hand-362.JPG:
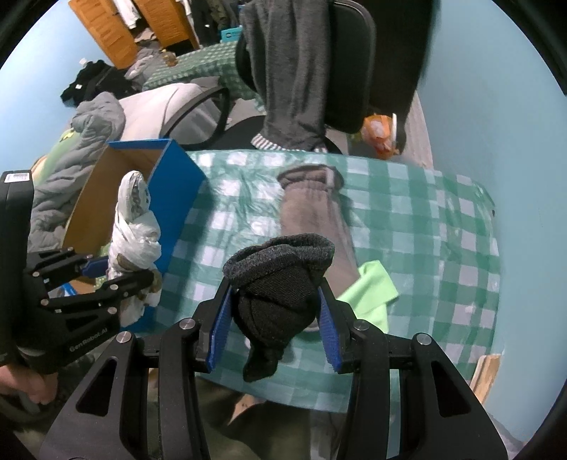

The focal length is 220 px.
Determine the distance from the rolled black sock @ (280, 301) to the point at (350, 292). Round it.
Roughly 16 centimetres
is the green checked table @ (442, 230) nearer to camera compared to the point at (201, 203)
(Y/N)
Y
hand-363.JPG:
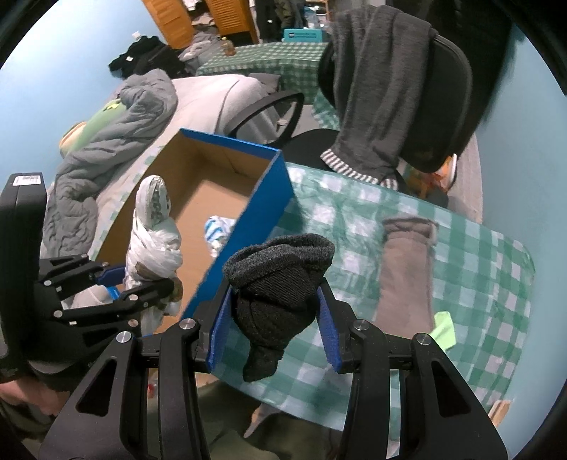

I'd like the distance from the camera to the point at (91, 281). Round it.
Roughly 14 centimetres
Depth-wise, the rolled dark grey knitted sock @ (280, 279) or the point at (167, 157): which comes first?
The rolled dark grey knitted sock @ (280, 279)
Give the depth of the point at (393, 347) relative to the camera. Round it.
Roughly 6 centimetres
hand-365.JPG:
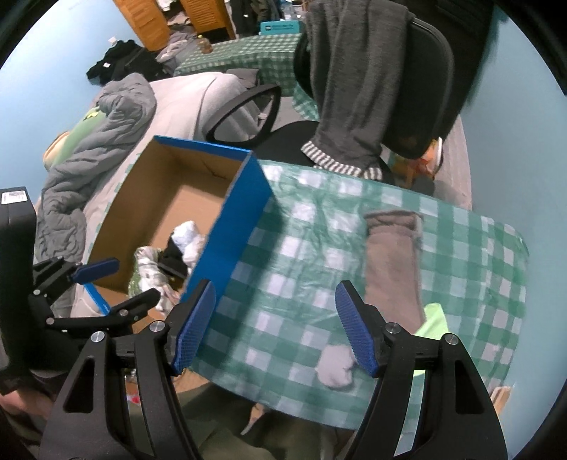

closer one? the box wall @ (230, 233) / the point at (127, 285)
The box wall @ (230, 233)
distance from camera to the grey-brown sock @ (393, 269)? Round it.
Roughly 23 centimetres
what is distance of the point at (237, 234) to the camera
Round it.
Roughly 29 centimetres
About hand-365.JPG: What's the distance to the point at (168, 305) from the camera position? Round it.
Roughly 27 centimetres
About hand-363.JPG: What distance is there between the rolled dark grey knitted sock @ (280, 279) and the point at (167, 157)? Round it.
Roughly 36 centimetres
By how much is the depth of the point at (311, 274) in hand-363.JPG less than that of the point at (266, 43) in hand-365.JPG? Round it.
106 centimetres
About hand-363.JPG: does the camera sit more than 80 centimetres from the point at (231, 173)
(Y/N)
N
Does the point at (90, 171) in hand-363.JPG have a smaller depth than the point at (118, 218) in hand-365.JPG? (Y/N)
N
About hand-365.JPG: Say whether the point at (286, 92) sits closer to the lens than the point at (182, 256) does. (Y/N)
N
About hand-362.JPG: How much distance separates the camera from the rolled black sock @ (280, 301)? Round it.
Roughly 10 centimetres
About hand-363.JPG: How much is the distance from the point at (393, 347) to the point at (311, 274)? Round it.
Roughly 5 centimetres
